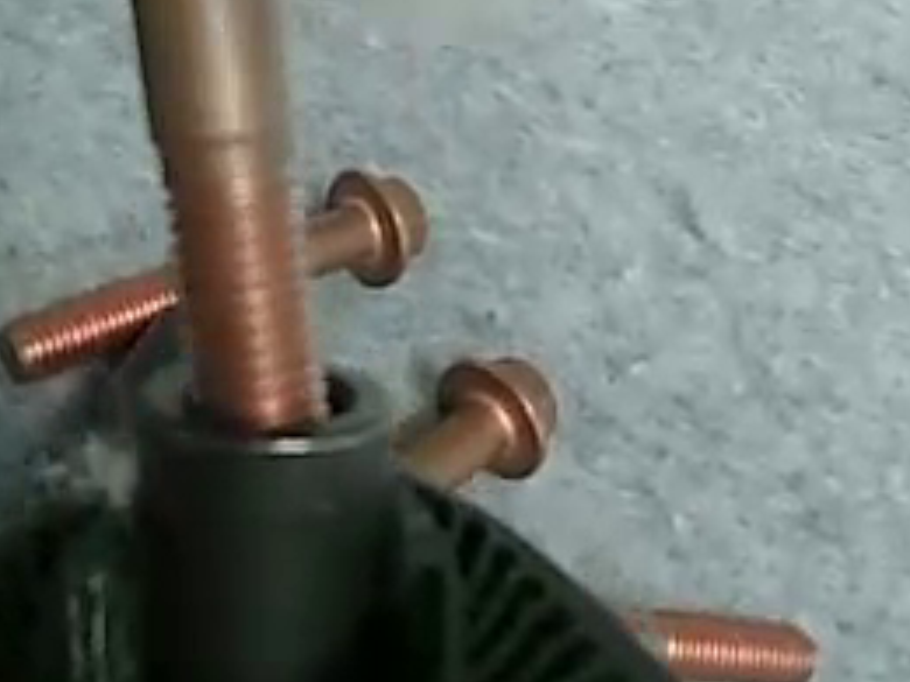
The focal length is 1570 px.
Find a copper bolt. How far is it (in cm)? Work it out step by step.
Pixel: (495, 407)
Edges: (440, 403), (545, 458)
Size in pixels = sqrt((545 - 440)**2 + (458 - 403)**2) = 119 px
Real size ~ 1.8 cm
Depth = focal length * real size / size in pixels = 1570 * 1.8 / 119 = 23.7 cm
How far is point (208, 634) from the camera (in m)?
0.113
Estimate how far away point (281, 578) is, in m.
0.112
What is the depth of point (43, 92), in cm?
27.2
